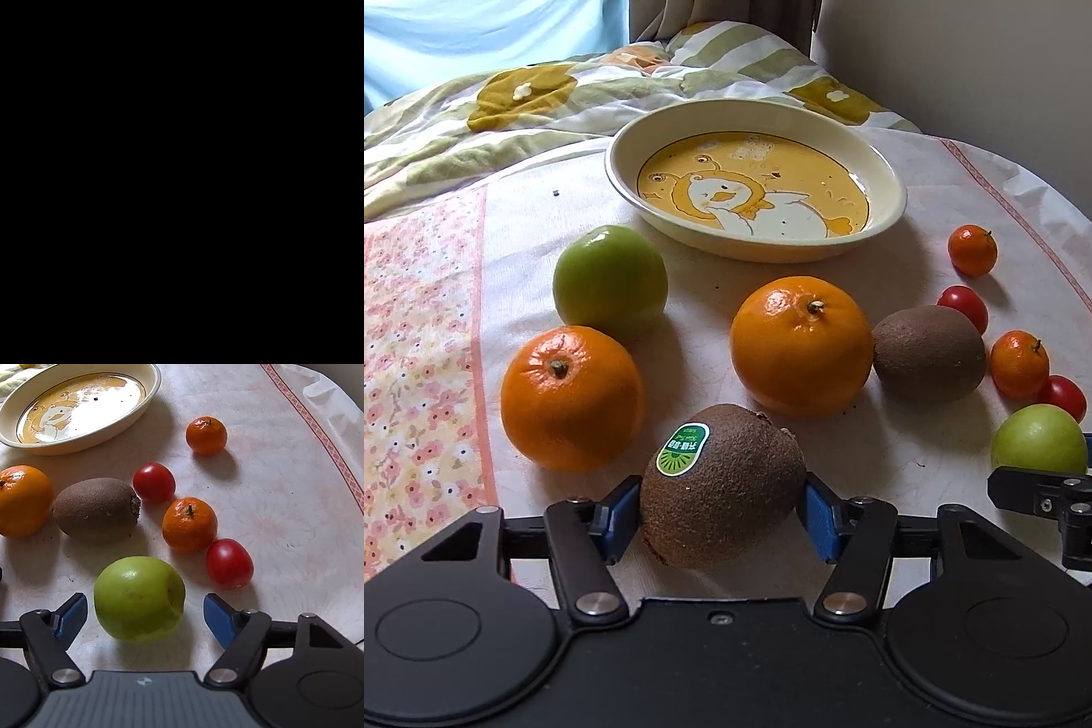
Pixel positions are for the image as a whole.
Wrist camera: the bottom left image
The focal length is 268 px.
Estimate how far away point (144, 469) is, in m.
0.201
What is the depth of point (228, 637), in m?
0.097
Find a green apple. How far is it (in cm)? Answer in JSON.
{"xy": [138, 603], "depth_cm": 11.5}
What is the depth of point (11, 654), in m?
0.152
